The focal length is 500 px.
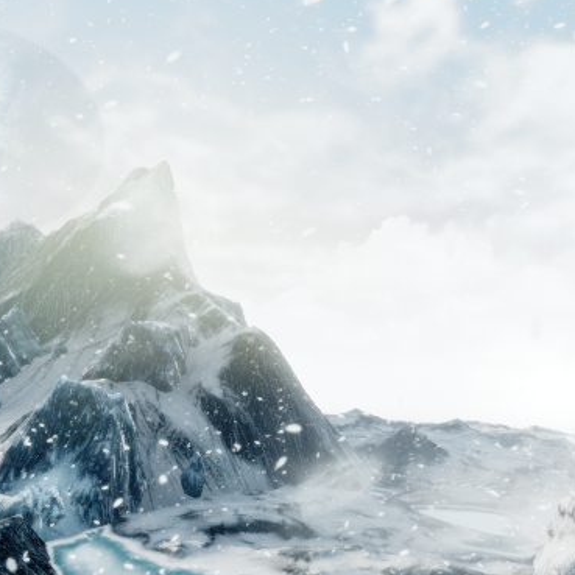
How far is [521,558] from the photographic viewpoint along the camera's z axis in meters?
20.8

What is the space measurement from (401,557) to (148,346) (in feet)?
72.1

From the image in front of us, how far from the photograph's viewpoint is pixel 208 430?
1234 inches

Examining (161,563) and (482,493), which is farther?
(482,493)

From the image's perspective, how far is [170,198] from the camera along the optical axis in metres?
62.6

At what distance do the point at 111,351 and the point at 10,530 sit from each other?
17.4 m

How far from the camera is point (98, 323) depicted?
146 feet

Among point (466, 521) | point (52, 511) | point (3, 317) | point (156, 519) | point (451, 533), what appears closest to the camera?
point (52, 511)

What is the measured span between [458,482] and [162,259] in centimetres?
3382

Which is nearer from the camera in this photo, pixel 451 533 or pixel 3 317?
pixel 451 533

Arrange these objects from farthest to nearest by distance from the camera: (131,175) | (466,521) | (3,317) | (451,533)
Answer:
(131,175) → (3,317) → (466,521) → (451,533)

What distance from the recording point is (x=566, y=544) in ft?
58.9

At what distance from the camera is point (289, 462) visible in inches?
1310

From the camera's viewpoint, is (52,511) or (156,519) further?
(156,519)

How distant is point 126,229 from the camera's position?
55.4 metres

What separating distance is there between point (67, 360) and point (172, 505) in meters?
18.7

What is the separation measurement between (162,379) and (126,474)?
902 cm

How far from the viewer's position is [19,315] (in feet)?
140

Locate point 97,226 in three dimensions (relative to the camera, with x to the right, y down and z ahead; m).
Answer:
(-20.57, -6.64, 53.16)

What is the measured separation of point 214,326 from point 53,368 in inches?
503

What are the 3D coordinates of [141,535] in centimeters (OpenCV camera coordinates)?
(-593, 990, 2076)

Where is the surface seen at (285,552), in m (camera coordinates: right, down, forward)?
(-0.09, 9.74, 19.21)

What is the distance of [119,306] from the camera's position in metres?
46.8
